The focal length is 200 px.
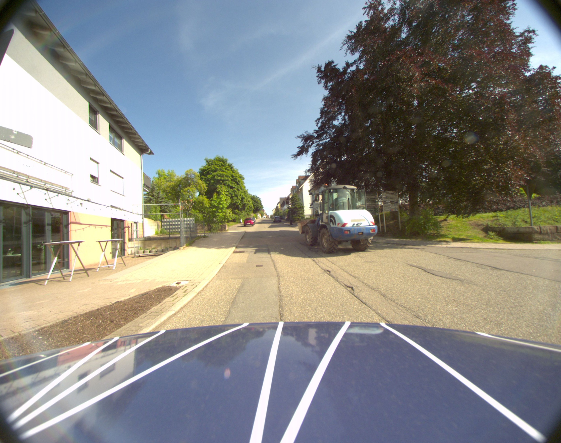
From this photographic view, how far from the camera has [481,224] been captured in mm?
11836

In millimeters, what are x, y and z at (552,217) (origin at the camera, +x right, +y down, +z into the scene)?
(15138, -341, 11018)

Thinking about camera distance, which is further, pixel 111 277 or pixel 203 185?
pixel 203 185

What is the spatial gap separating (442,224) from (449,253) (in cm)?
564

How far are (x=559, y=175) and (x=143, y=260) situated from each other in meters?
60.7

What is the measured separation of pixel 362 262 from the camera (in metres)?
6.80

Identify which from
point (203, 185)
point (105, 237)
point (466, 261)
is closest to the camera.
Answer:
point (466, 261)

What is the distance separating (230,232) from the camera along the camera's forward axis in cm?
2117

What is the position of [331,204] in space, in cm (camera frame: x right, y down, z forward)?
(183, -71, 728)

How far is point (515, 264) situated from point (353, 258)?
4530 millimetres

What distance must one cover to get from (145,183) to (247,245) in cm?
1245

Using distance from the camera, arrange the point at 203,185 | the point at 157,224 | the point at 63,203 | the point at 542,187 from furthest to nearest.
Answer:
the point at 542,187
the point at 203,185
the point at 157,224
the point at 63,203

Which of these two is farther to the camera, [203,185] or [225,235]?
[203,185]

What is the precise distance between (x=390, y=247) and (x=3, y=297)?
1306cm

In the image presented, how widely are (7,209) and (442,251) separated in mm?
15499

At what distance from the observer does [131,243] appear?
13561mm

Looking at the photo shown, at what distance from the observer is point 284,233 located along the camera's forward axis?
1864 cm

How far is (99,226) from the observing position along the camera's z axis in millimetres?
10444

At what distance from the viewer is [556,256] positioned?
6981mm

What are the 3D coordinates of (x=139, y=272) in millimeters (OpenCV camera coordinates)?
(-4481, 1545, 6206)

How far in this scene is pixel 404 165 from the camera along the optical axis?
33.3 feet

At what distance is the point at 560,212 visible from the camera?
12422mm

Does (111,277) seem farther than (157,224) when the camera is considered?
No
